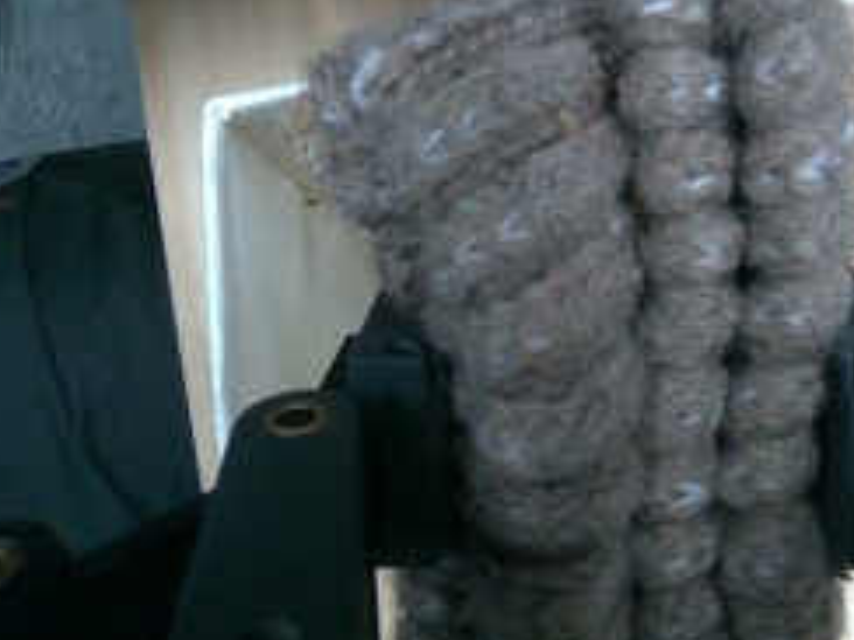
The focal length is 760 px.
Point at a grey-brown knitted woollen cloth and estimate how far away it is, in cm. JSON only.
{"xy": [589, 134], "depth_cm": 7.7}
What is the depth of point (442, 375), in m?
0.078
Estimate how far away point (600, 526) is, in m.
0.075
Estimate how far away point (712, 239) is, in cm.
7.7
